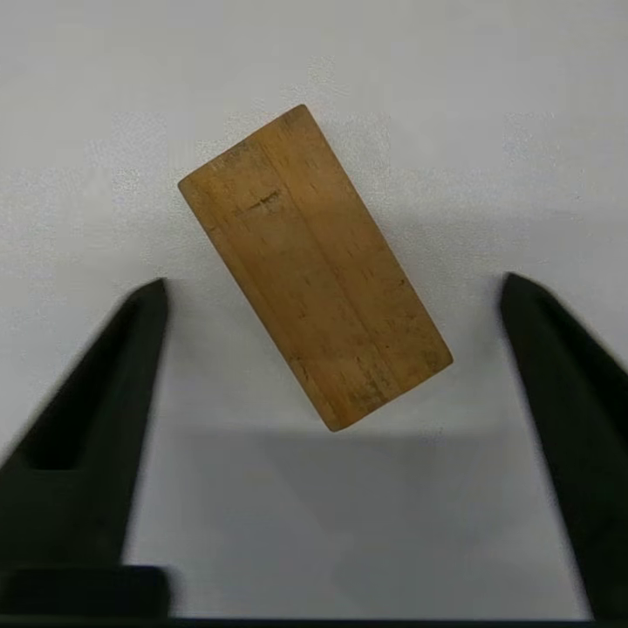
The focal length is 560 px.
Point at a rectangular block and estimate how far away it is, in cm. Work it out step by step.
Location: (315, 266)
Edge pixels: (239, 142), (397, 397)
Size in pixels = √((397 − 239)² + (397 − 142)²) = 300 px
Physical size ≈ 6.8 cm
Distance from the camera = focal length × physical size / size in pixels = 560 × 6.8 / 300 = 12.7 cm
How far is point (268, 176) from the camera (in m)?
0.125
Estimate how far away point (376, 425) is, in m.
0.146
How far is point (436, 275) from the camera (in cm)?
14.3
